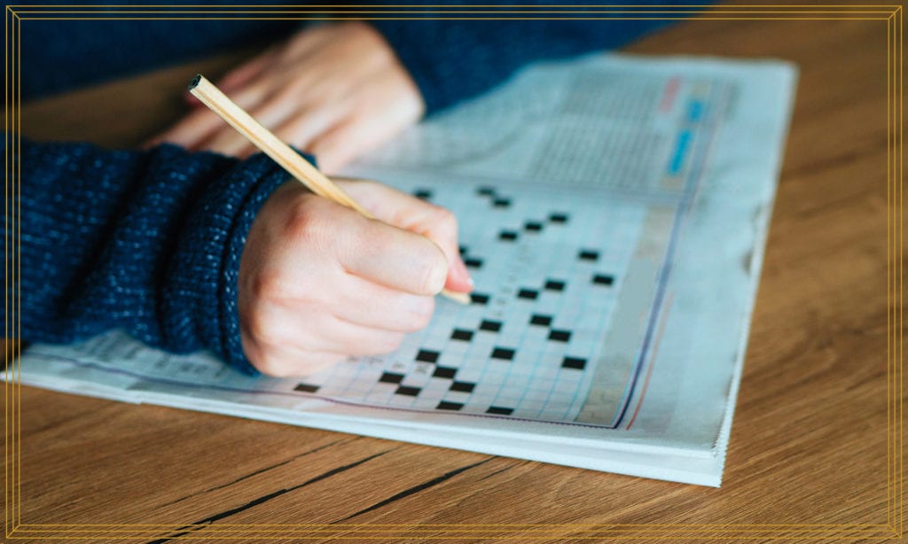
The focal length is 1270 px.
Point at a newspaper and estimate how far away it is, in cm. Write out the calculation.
Pixel: (555, 278)
Edges: (27, 382), (778, 169)
Size in the image = sqrt((778 - 27)^2 + (382 - 169)^2) = 781 px
Real size: about 38.3 cm
Distance = focal length * real size / size in the image = 1270 * 38.3 / 781 = 62.3 cm
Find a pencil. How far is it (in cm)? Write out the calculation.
Pixel: (281, 153)
Edges: (191, 82), (466, 303)
Size in the image = sqrt((466 - 191)^2 + (303 - 82)^2) = 353 px
Real size: about 15.1 cm
Distance = focal length * real size / size in the image = 1270 * 15.1 / 353 = 54.3 cm
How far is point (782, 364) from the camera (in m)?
0.580
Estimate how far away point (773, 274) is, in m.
0.628
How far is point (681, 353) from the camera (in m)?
0.582
